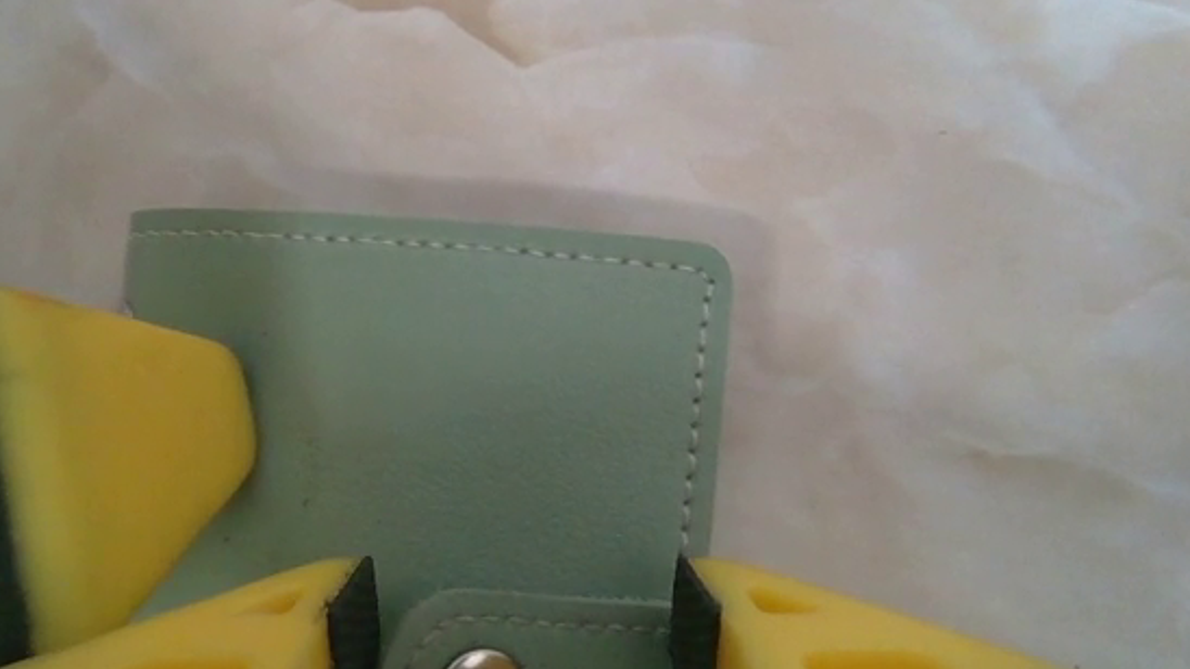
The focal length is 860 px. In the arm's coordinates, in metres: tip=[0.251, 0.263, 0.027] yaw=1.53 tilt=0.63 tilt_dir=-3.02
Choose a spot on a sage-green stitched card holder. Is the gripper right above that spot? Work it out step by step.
Sage-green stitched card holder: pixel (457, 400)
Spot straight below the gripper: (532, 593)
Gap right in the picture ≈ -0.009 m
Gap up in the picture ≈ 0.022 m
Picture right, in the arm's axes = (cos(yaw), sin(yaw)) = (cos(1.53), sin(1.53)) = (0.041, 0.999)
Picture up, in the arm's axes = (-sin(yaw), cos(yaw)) = (-0.999, 0.041)
Move = gap right × picture right + gap up × picture up = -0.009 × (0.041, 0.999) + 0.022 × (-0.999, 0.041) = (-0.022, -0.008) m
Target = tip + move = (0.251, 0.263) + (-0.022, -0.008) = (0.229, 0.255) m
Distance to move = √((-0.022)² + (-0.008)²) = 0.023 m
Lined up (within 0.02 m)? 0.023 ≥ 0.02, so no
